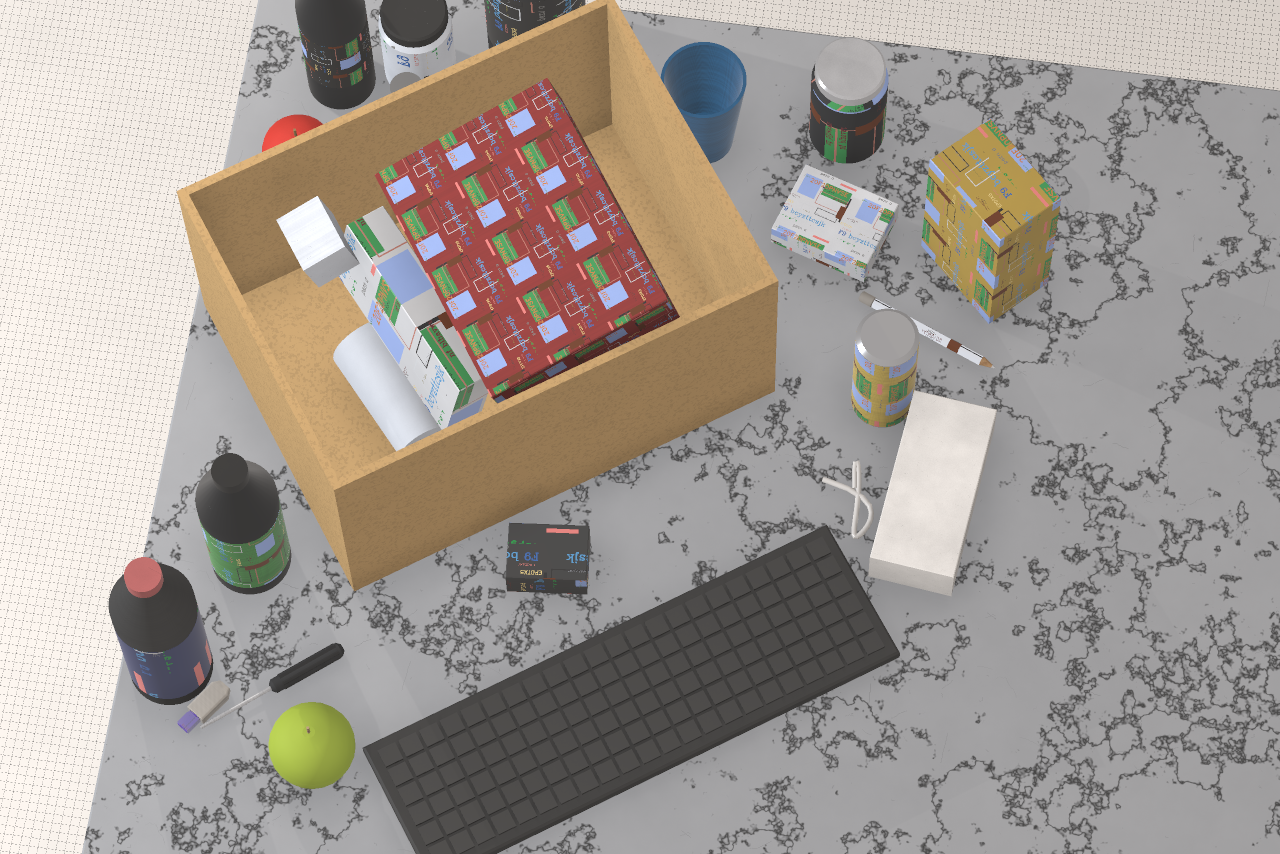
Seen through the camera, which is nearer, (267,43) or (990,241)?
(990,241)

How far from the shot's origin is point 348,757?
11.943ft

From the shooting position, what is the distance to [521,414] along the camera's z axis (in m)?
3.593

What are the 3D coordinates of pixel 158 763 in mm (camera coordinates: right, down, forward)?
(-399, 279, 3685)

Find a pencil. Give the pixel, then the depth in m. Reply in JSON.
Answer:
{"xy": [931, 333], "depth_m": 3.822}

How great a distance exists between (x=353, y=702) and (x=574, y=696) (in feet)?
0.608

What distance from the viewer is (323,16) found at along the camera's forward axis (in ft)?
12.423

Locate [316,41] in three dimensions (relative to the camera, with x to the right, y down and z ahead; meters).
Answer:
(-0.278, -0.331, 3.818)

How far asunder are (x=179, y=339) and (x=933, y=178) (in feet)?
3.476

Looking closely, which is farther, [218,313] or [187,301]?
[187,301]

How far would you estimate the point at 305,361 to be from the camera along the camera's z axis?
3827 mm

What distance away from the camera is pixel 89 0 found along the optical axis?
15.313 feet

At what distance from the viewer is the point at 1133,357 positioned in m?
3.820

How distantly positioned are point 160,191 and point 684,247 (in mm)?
897

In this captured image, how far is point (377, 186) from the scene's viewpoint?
3.800 m

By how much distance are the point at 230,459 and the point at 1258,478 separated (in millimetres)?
875

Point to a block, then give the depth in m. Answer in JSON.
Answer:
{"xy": [317, 241], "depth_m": 3.665}

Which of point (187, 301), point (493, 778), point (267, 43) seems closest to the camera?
point (493, 778)

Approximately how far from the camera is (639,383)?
3655 millimetres
